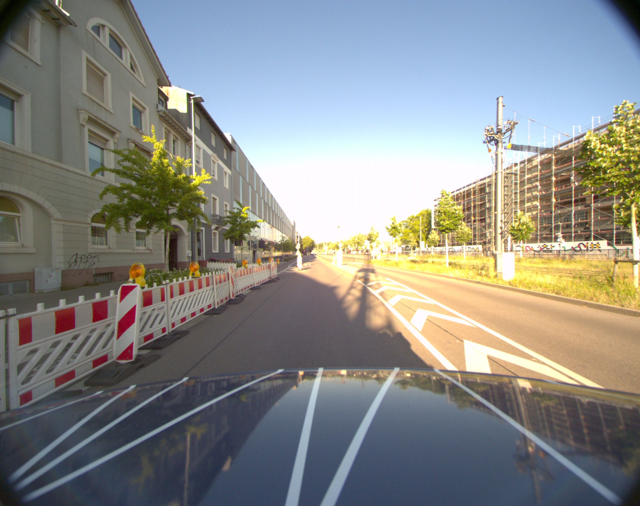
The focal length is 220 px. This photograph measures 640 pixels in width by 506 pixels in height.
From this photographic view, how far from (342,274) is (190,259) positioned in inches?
498

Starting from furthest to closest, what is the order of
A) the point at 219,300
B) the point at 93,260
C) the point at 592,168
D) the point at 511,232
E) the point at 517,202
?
the point at 517,202
the point at 511,232
the point at 93,260
the point at 592,168
the point at 219,300

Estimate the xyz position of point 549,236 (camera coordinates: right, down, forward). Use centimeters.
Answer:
(4397, -360, 4326)

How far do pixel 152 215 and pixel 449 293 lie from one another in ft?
39.8

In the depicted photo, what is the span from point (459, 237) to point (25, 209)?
45338 mm

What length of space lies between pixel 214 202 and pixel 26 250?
55.5 feet

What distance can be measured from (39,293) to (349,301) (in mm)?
11523

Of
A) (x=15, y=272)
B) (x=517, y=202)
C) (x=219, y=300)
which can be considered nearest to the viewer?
(x=219, y=300)

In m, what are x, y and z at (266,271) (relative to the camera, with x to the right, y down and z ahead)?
(-3.02, 0.86, 12.35)

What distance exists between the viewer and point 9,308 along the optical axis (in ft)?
22.3

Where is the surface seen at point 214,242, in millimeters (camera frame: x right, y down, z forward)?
(-11544, -1399, 24398)

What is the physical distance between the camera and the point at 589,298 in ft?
21.1

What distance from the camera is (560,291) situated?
729 centimetres

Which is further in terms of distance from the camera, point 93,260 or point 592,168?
point 93,260

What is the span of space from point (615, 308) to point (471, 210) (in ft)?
233

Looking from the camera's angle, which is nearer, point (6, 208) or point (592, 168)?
point (592, 168)

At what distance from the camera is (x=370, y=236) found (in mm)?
36661

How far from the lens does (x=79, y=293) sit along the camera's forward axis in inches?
367

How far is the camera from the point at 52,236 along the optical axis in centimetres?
901

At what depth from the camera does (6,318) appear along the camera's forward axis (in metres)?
5.89

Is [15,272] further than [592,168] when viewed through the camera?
Yes

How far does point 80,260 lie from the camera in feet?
32.8

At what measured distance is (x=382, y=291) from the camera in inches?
367
